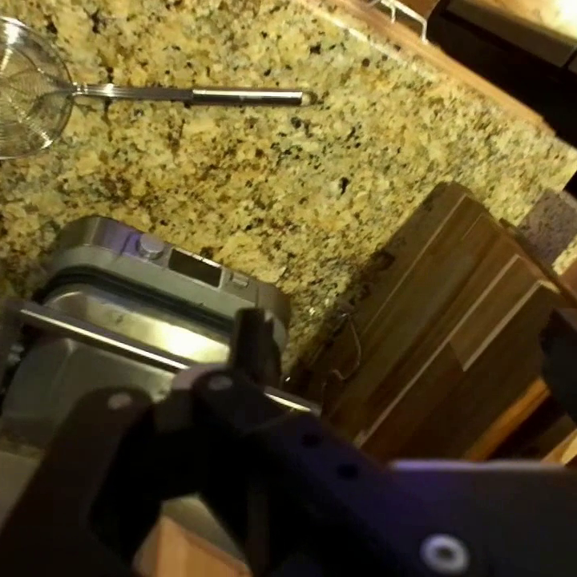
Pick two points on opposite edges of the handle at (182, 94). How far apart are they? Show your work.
Real size ≈ 26.0 cm
Edges: (74, 92), (316, 98)
Apparent size = sqrt((316 - 74)^2 + (98 - 92)^2) = 242 px
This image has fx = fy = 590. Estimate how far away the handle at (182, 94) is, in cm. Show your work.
Depth = focal length * real size / apparent size = 590 * 26.0 / 242 = 63.4 cm
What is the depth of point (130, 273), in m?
0.67
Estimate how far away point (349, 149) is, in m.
0.69
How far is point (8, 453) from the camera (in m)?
0.77
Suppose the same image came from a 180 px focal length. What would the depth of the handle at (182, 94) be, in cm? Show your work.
Depth = focal length * real size / apparent size = 180 * 26.0 / 242 = 19.3 cm
